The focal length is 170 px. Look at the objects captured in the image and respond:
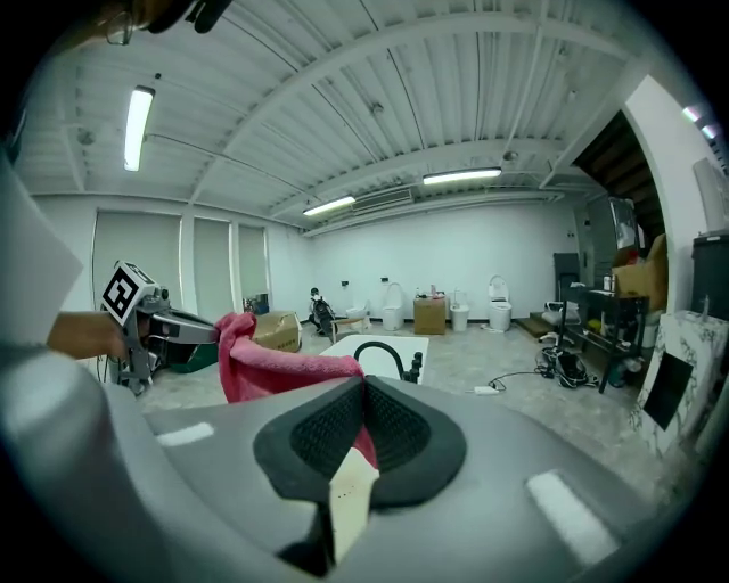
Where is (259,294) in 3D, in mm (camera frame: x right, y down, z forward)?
(-2517, 73, 3861)

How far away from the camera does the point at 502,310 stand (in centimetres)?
277.2

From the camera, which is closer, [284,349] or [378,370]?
[378,370]

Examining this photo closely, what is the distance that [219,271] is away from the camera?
9.779 feet

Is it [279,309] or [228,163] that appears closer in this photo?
[228,163]

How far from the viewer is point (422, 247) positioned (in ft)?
12.740

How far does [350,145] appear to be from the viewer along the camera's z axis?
1991 millimetres

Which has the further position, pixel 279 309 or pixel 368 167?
pixel 279 309

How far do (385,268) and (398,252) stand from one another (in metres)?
0.511

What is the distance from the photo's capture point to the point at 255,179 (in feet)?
7.877

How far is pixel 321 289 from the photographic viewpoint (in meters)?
5.271

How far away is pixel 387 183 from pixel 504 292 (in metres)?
3.376

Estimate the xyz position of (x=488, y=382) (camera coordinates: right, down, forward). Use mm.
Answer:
(1337, 963, 1464)

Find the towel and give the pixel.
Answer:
[268,363]

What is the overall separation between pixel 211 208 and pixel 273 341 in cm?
302.0

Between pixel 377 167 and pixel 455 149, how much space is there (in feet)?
4.026

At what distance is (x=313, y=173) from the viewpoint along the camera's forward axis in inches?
102.11

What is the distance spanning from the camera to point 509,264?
306.0cm
